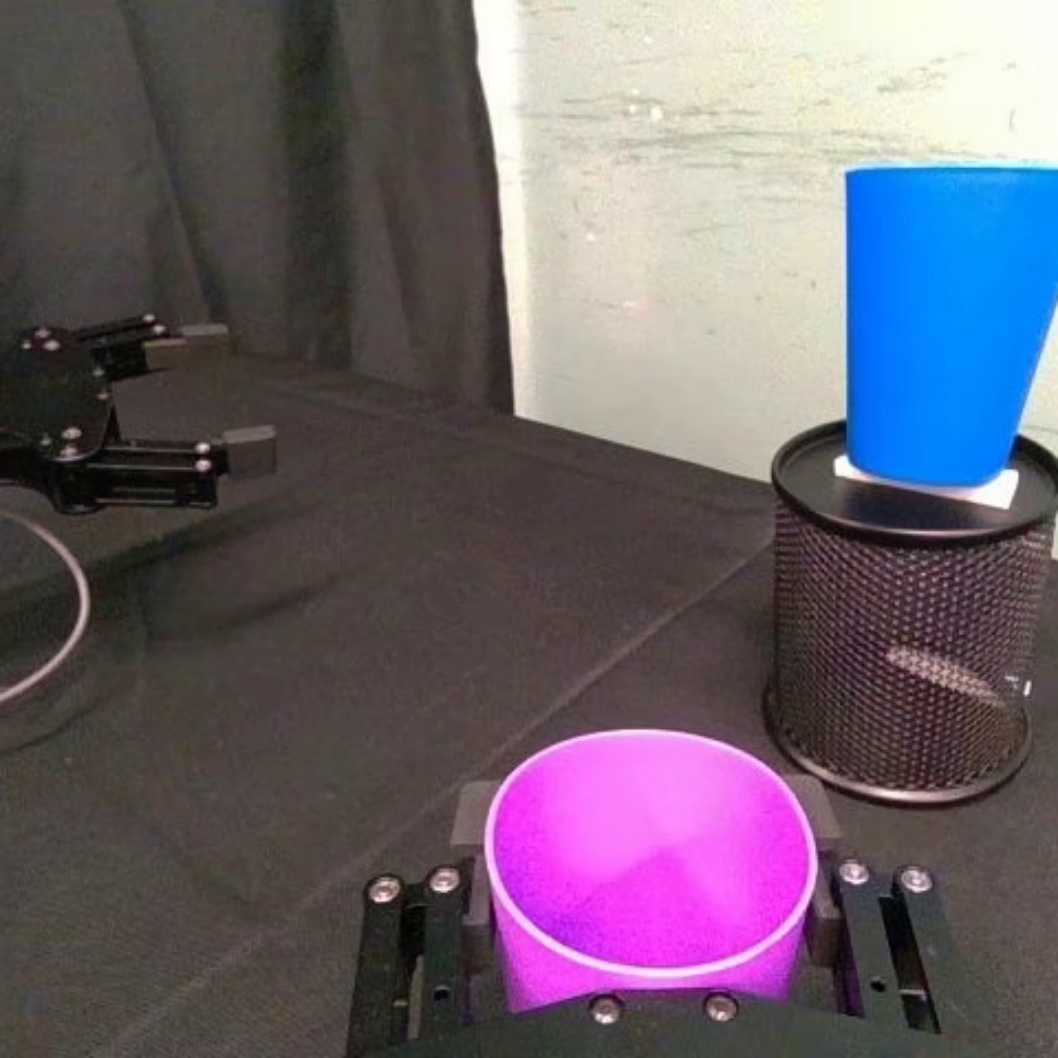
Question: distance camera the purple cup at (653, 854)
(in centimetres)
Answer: I'd say 16 cm.

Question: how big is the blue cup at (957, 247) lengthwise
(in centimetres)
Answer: Probably 8 cm.

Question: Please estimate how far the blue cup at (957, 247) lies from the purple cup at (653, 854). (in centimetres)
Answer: 16 cm or so.

